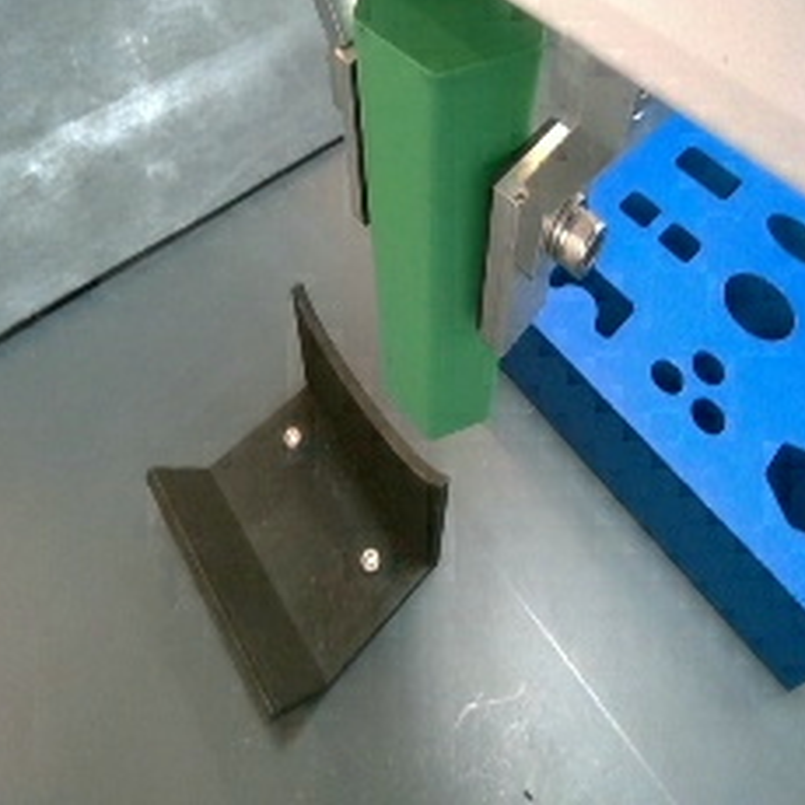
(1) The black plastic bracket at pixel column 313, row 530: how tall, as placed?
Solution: It stands 6.3cm high.
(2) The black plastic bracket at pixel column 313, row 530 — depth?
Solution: The camera is 30.7cm from the black plastic bracket at pixel column 313, row 530.
